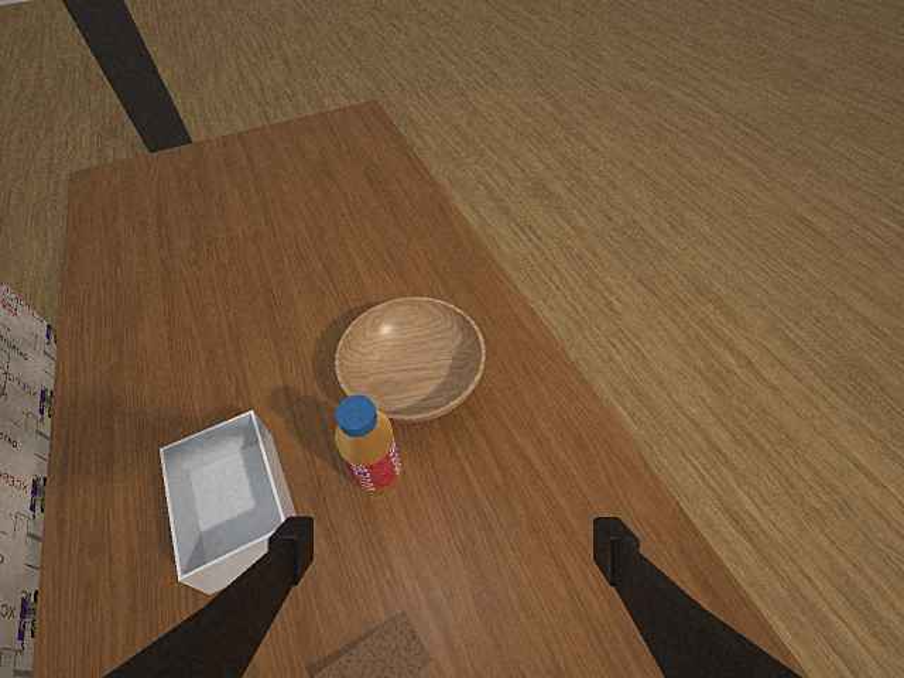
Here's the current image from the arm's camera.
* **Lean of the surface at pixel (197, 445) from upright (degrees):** 0
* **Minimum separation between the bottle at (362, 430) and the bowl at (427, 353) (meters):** 0.012
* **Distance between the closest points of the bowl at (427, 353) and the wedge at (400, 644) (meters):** 0.154
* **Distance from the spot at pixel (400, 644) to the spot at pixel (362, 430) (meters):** 0.171
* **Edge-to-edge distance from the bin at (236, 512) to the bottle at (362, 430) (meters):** 0.058
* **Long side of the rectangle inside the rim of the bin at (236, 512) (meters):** 0.114
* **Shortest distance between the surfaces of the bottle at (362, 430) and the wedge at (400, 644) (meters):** 0.098
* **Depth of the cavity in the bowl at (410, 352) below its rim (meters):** 0.037
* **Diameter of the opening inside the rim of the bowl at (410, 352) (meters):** 0.146
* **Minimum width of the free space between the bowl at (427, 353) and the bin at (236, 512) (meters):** 0.081
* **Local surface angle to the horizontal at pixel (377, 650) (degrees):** 8
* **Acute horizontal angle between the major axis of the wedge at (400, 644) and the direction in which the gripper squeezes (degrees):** 35
